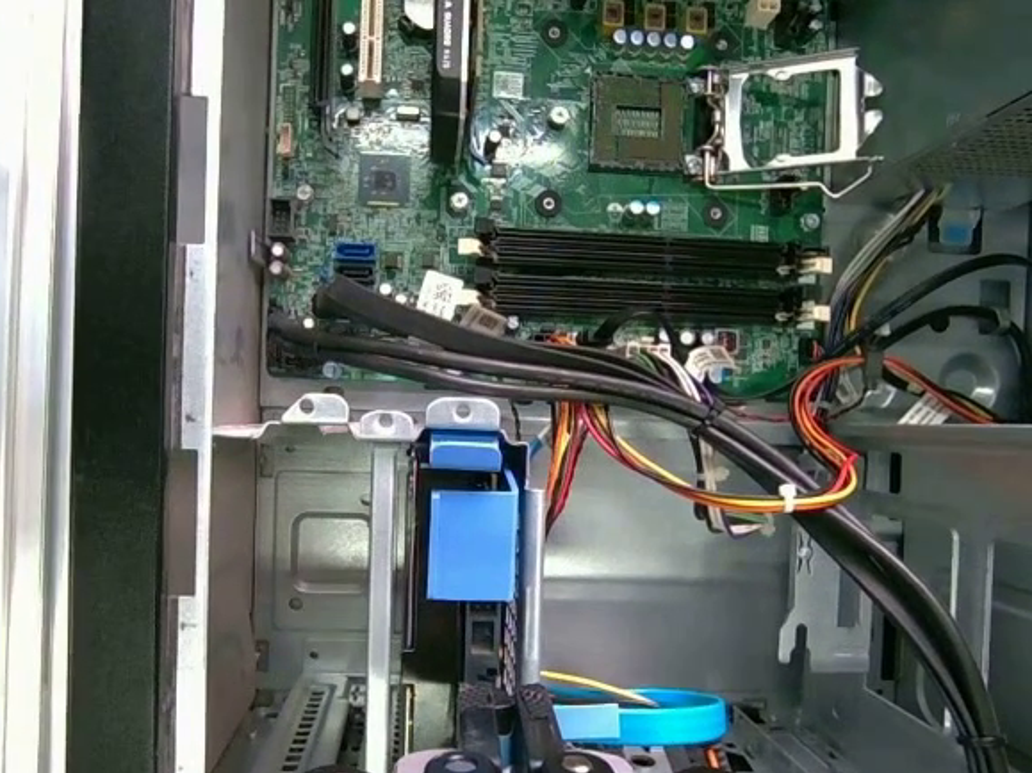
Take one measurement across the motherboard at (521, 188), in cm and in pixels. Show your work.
Actual size ≈ 24.3 cm
Edge pixels: (270, 179), (822, 199)
Size in pixels = √((822 − 270)² + (199 − 179)²) = 552 px
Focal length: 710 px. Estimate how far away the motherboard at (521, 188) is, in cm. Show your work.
Distance from the camera = focal length × actual size ÷ size in pixels = 710 × 24.3 ÷ 552 = 31.3 cm
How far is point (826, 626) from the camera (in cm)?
27.4
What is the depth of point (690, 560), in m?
0.33
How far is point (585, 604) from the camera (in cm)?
32.9
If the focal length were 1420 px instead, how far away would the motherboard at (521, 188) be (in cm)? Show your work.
Distance from the camera = focal length × actual size ÷ size in pixels = 1420 × 24.3 ÷ 552 = 62.5 cm
